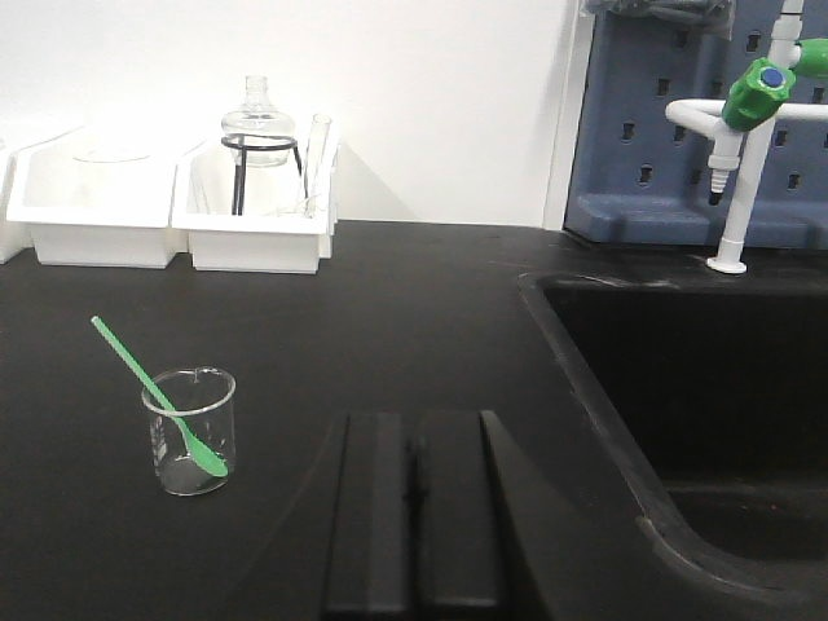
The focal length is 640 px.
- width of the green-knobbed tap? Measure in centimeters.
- 3.9 centimeters
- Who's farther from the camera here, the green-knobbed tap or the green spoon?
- the green-knobbed tap
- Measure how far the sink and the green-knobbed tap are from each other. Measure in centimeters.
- 38.4 centimeters
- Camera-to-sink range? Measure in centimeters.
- 75.9 centimeters
